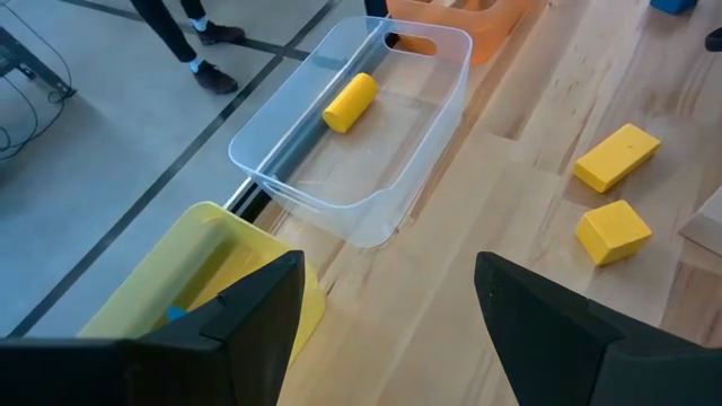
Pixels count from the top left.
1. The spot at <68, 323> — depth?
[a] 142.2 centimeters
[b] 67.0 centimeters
[a] 142.2 centimeters
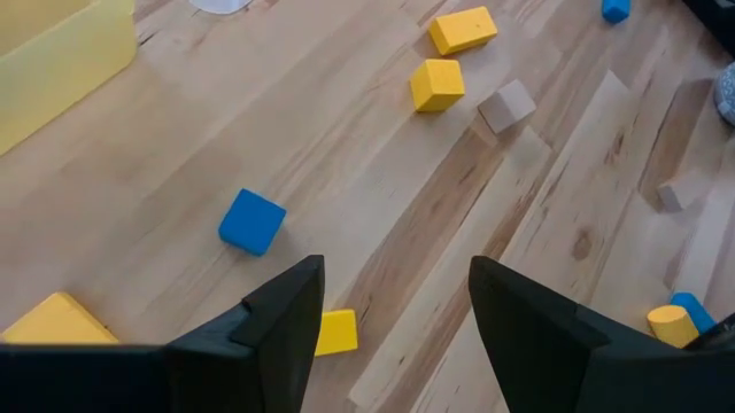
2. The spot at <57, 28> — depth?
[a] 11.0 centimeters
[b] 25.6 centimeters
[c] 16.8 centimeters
[c] 16.8 centimeters
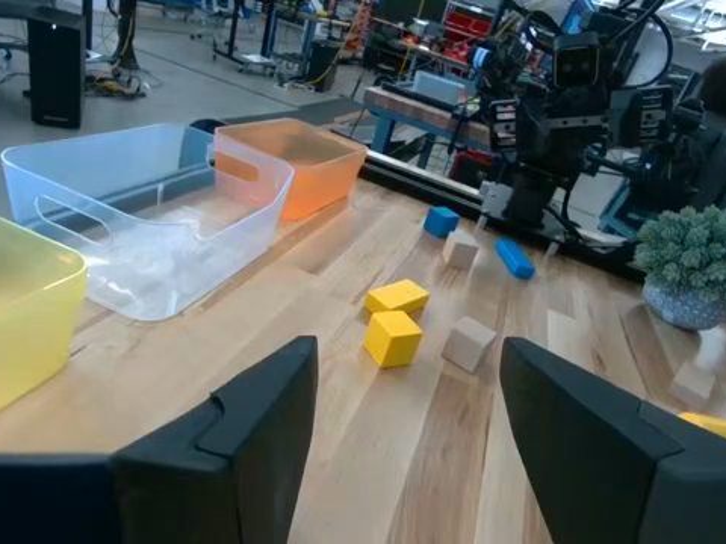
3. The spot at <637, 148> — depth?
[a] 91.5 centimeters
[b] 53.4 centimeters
[b] 53.4 centimeters
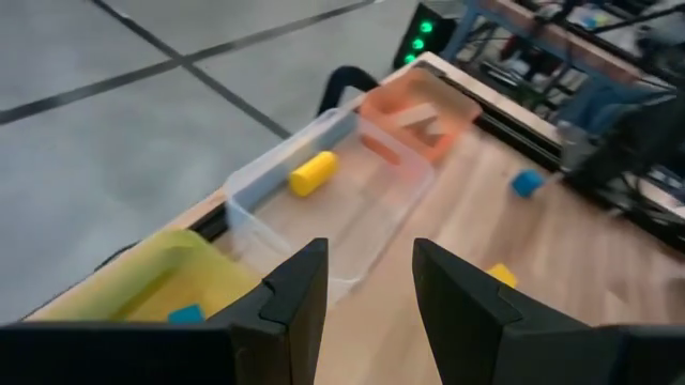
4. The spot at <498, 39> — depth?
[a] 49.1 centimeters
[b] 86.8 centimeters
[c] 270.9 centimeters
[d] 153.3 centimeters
[c] 270.9 centimeters
